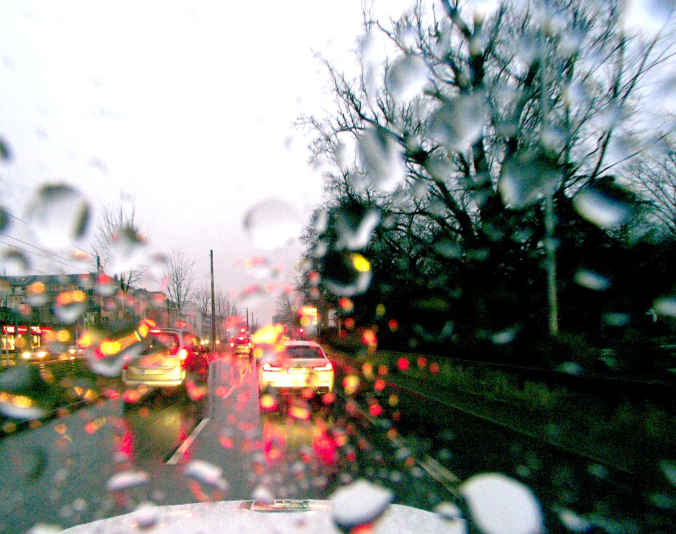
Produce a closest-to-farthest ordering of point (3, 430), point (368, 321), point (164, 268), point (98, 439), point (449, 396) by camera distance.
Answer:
point (3, 430) < point (98, 439) < point (449, 396) < point (164, 268) < point (368, 321)

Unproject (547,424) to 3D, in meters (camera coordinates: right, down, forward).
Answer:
(3.45, 2.65, 7.61)

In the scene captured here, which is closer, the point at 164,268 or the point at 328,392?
the point at 328,392

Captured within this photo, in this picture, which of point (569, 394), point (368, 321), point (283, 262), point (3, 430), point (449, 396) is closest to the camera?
point (3, 430)

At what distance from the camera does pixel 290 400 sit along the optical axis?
30.9 ft

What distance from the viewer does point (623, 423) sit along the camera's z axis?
6.24m

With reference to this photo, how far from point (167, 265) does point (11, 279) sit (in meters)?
10.1

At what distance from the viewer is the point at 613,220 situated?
38.4 feet

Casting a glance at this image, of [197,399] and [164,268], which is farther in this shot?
[164,268]

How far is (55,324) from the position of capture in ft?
218

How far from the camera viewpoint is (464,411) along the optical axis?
866 cm

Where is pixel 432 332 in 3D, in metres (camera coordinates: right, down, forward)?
(3.71, 2.71, 18.24)

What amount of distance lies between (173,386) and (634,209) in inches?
555

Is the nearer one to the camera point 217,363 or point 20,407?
point 20,407

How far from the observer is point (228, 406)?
9283 mm

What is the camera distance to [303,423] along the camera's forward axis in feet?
30.5

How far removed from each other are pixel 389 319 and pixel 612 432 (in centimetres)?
1566

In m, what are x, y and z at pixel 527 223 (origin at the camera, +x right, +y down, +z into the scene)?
(5.04, -1.06, 13.15)

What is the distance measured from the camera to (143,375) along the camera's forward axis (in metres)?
9.64

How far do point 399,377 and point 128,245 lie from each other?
38.2ft

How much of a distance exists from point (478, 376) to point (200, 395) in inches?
258

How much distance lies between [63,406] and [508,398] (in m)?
9.11

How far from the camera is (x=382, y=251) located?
91.6ft
